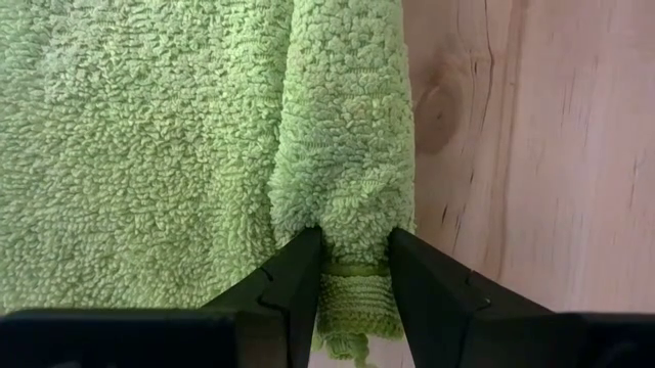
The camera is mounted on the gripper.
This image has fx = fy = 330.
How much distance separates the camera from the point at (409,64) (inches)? 4.1 inches
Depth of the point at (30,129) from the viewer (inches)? 4.4 inches
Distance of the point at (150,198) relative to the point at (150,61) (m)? 0.046 meters
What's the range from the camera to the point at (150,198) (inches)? 4.5 inches
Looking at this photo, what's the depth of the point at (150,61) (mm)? 110 millimeters
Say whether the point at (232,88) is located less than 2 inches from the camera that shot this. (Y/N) N
